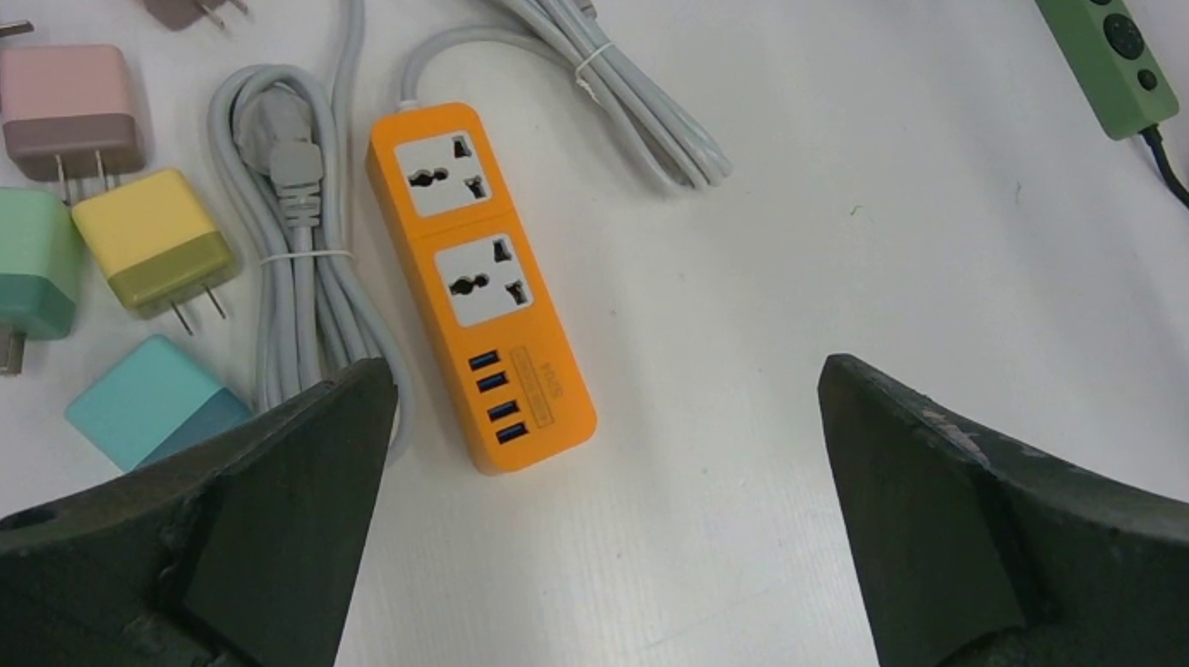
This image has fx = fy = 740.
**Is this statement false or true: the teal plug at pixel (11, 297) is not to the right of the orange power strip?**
true

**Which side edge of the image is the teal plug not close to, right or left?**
right

